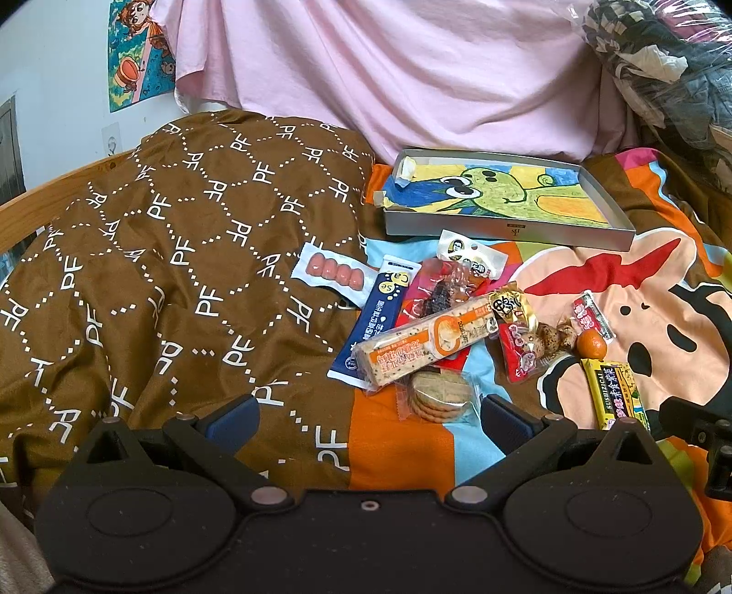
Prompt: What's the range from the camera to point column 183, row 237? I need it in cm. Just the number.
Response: 32.5

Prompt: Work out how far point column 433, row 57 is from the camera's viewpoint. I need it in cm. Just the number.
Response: 48.7

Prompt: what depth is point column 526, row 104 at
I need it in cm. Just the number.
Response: 51.6

